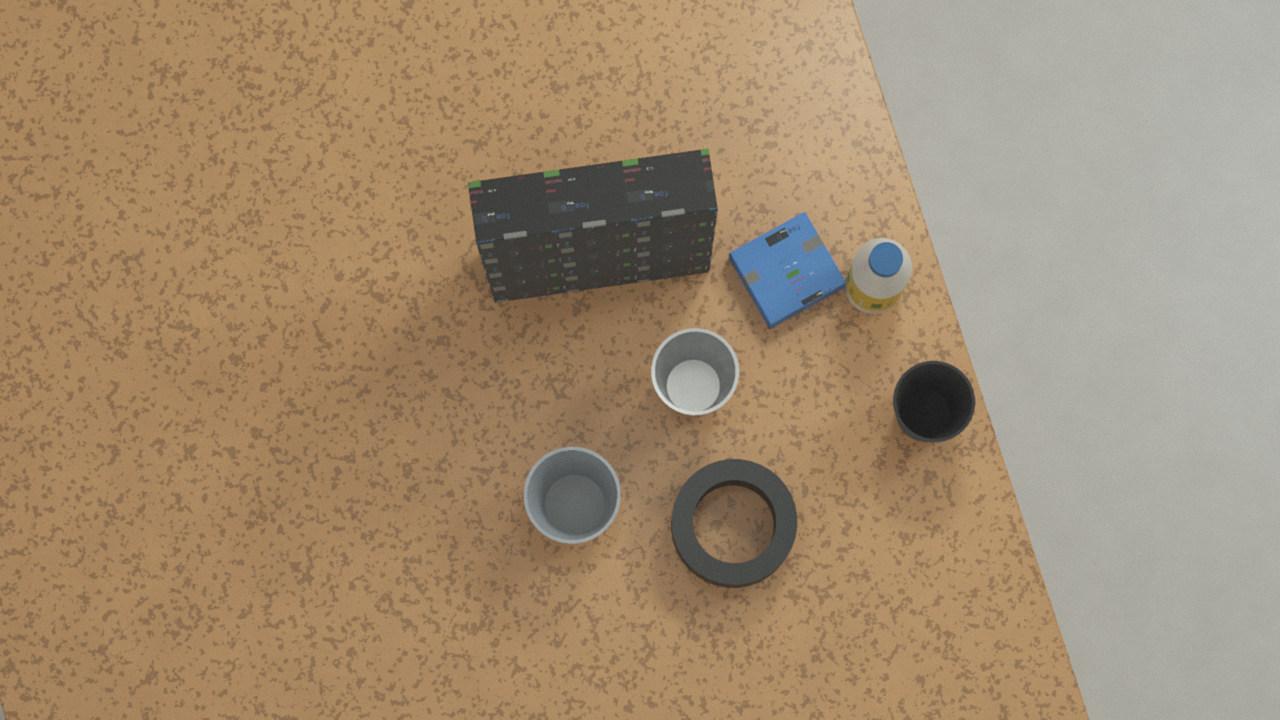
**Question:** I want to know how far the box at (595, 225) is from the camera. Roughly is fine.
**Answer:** approx. 2.2 m

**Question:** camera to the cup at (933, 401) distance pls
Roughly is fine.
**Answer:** approx. 2.5 m

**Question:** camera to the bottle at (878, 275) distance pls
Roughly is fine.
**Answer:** approx. 2.4 m

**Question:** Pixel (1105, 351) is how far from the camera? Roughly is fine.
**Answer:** approx. 3.2 m

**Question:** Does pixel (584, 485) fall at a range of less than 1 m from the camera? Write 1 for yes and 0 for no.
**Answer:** 0

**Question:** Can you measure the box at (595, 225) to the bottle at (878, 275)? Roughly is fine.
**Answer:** approx. 0.3 m

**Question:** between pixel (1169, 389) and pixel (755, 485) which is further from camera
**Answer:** pixel (1169, 389)

